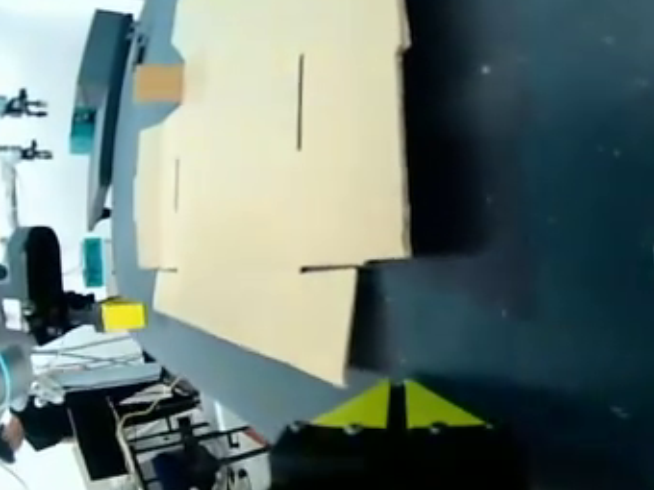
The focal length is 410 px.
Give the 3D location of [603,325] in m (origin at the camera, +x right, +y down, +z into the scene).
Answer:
(0.059, 0.018, 0.071)

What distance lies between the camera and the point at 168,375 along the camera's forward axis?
65.49 inches

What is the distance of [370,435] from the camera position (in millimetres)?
75

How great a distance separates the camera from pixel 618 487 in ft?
0.209

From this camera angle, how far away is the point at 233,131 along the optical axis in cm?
21.9

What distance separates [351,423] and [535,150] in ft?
0.248

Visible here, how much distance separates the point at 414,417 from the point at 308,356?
0.218 ft

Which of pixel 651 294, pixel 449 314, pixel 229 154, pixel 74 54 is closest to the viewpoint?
pixel 651 294

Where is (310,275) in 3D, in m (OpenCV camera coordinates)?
(-0.006, 0.012, 0.153)

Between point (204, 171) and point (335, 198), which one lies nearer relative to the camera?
point (335, 198)

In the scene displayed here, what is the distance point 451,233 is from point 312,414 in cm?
10.6

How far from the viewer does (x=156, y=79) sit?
308mm

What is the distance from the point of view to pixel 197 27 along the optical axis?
297mm

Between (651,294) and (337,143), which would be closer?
(651,294)

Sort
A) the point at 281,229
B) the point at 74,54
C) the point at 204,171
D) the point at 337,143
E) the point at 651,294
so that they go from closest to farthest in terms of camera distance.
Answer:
the point at 651,294 → the point at 337,143 → the point at 281,229 → the point at 204,171 → the point at 74,54

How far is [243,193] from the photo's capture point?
0.207m

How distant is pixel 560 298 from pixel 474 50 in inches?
2.72

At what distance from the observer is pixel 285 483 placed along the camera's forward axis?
6.5 centimetres

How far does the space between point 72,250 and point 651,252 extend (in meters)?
3.272

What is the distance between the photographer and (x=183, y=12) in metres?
0.332

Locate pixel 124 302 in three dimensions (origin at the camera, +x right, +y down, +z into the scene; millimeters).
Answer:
(-192, 54, 342)

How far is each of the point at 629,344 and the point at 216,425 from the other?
6.148 ft

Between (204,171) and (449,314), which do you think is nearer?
(449,314)
